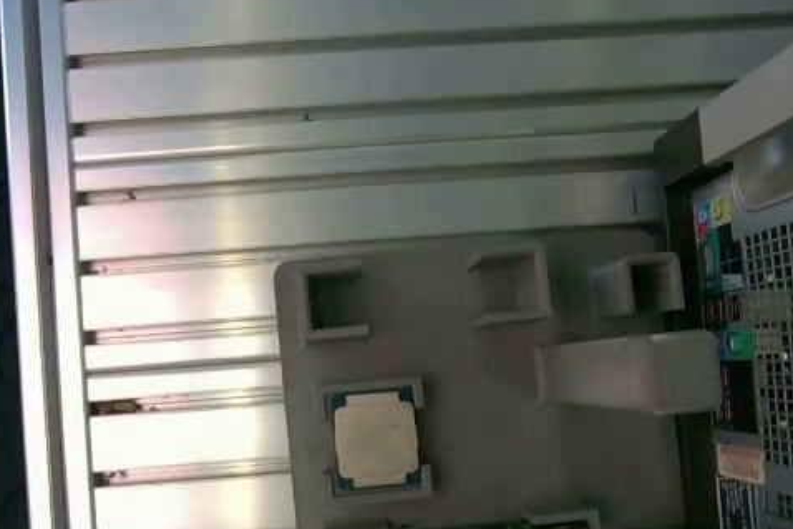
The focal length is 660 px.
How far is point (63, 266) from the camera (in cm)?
36.7
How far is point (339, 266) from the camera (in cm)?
34.1
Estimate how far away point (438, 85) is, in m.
0.378
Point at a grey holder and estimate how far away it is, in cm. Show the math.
Location: (637, 282)
Edge pixels: (593, 288), (680, 280)
Size in pixels = √((680 - 593)² + (288 - 280)²) = 87 px
Physical size ≈ 4.3 cm
Depth = focal length · physical size / size in pixels = 660 · 4.3 / 87 = 32.6 cm
